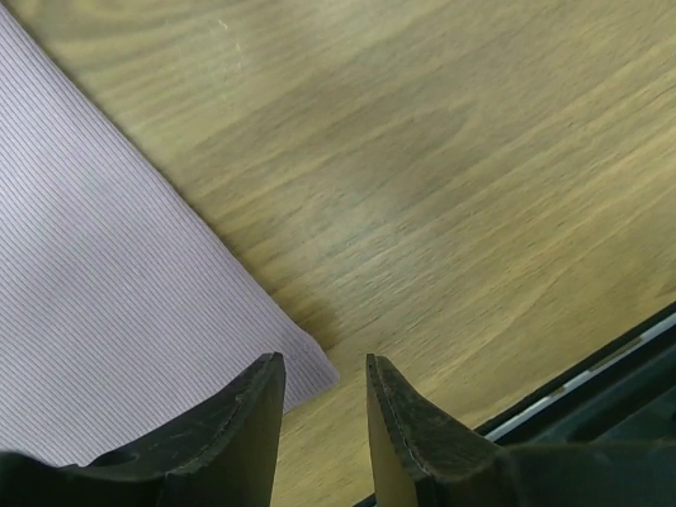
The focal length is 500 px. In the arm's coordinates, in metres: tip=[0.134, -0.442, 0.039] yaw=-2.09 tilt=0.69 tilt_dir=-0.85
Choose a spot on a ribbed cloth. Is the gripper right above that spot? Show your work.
Ribbed cloth: pixel (95, 311)
Going straight down, the gripper lands at: (308, 342)
Error right in the picture ≈ -0.066 m
Error up in the picture ≈ 0.015 m
Picture right, in the arm's axes = (cos(yaw), sin(yaw)) = (cos(-2.09), sin(-2.09)) = (-0.496, -0.868)
Picture up, in the arm's axes = (-sin(yaw), cos(yaw)) = (0.868, -0.496)
Move = error right * picture right + error up * picture up = -0.066 * (-0.496, -0.868) + 0.015 * (0.868, -0.496) = (0.046, 0.050) m
Target = tip + move = (0.134, -0.442) + (0.046, 0.050) = (0.180, -0.392) m
Distance to move = sqrt(0.046^2 + 0.050^2) = 0.068 m
Lined up (within 0.02 m)? 0.068 >= 0.02, so no
